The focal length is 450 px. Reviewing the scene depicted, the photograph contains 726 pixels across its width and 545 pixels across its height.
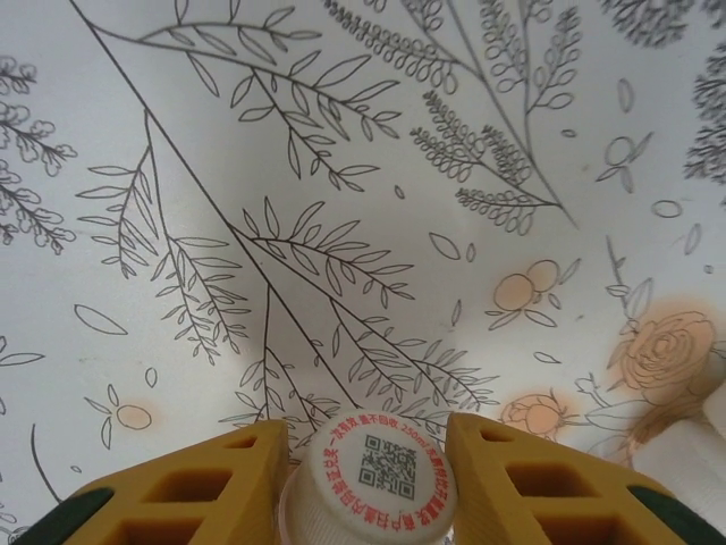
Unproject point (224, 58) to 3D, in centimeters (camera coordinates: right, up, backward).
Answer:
(-2.2, 3.6, -7.4)

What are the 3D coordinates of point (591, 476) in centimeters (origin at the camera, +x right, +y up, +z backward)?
(3.4, -3.0, -6.5)

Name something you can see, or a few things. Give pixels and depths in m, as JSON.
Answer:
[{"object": "bottle", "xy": [380, 484], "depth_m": 0.078}]

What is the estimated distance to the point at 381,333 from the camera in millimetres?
106

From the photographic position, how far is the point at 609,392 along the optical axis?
0.125 m

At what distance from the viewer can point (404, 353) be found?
0.360 ft

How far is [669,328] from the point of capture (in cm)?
11.6

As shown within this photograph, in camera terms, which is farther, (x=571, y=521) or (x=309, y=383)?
(x=309, y=383)

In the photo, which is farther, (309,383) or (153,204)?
(309,383)

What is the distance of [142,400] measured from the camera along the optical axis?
108 millimetres

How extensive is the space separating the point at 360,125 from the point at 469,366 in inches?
2.62

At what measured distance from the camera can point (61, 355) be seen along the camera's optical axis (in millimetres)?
99

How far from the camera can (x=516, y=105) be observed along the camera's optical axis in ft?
0.273

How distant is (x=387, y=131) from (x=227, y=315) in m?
0.052

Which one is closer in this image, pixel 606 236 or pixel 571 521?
pixel 571 521

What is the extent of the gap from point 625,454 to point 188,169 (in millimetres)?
150

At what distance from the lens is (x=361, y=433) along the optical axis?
86 millimetres

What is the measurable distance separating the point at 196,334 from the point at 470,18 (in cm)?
8.3
